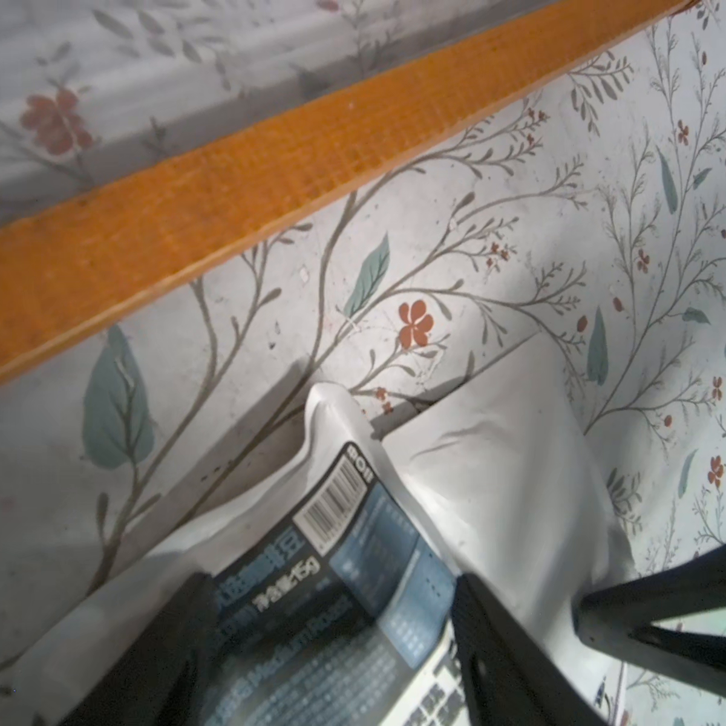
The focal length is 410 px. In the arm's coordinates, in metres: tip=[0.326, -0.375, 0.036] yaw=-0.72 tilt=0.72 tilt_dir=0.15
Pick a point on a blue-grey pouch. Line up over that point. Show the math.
Blue-grey pouch: at (385, 547)
Going straight down, the gripper lands at: (321, 585)
Gap right in the image ≈ 0.020 m
Gap up in the image ≈ 0.004 m
Image right, in the arm's axes = (cos(yaw), sin(yaw)) = (cos(-0.72), sin(-0.72)) = (0.752, -0.659)
Image up, in the arm's axes = (-sin(yaw), cos(yaw)) = (0.659, 0.752)
Move = gap right · image right + gap up · image up = 0.020 · (0.752, -0.659) + 0.004 · (0.659, 0.752) = (0.018, -0.010) m
Target = tip + move = (0.326, -0.375) + (0.018, -0.010) = (0.344, -0.385) m
Length of the move = √(0.018² + (-0.010)²) = 0.021 m
Lined up before the move (within 0.02 m)? 0.021 ≥ 0.02, so no
